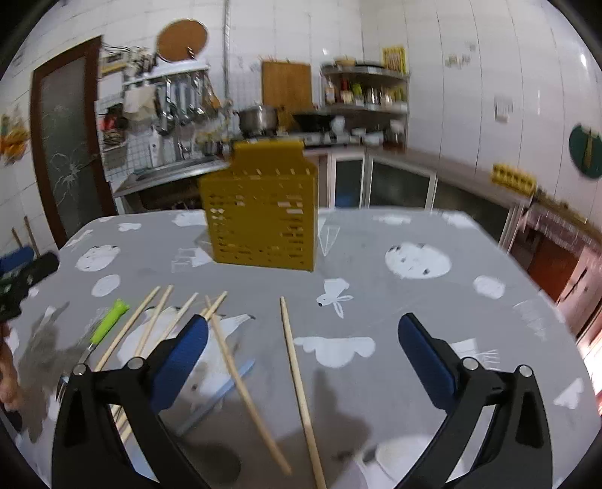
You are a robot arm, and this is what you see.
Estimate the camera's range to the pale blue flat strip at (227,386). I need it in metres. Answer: roughly 0.172 m
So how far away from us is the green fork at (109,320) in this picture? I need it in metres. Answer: roughly 0.212 m
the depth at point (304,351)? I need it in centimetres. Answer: roughly 21.0 cm
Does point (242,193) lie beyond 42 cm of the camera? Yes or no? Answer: no
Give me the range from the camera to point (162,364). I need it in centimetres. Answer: roughly 6.4 cm
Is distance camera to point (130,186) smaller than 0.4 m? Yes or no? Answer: no
